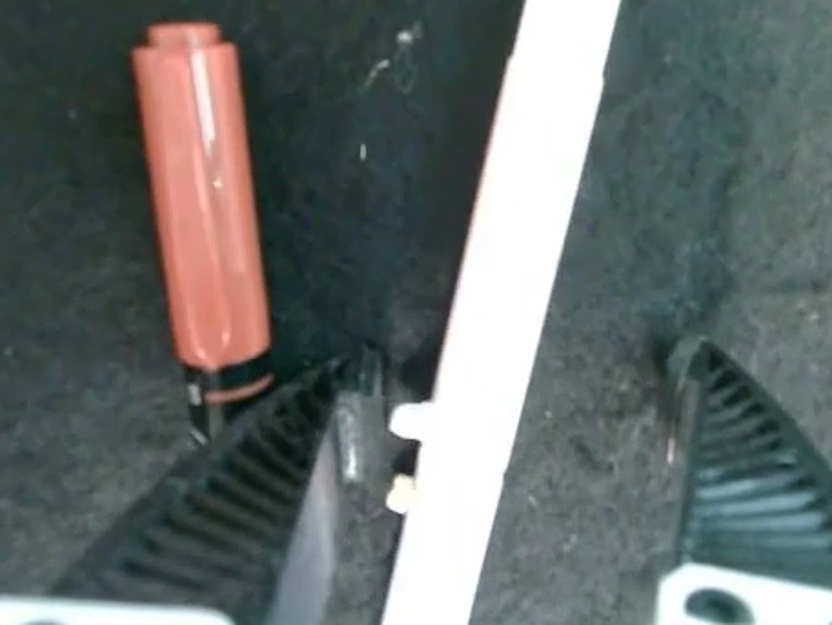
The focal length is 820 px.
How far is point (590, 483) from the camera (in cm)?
13.3
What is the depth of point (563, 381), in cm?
12.8
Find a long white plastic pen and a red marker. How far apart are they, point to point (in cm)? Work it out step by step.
Long white plastic pen: pixel (517, 170), depth: about 10.9 cm
Red marker: pixel (202, 215), depth: about 10.6 cm
Gap across the image: about 4.1 cm
Depth gap = 10.9 - 10.6 = 0.3 cm
Straight-line distance = sqrt(gap across the image^2 + depth gap^2) = sqrt(4.1^2 + 0.3^2) = 4.1 cm
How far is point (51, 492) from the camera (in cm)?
12.2
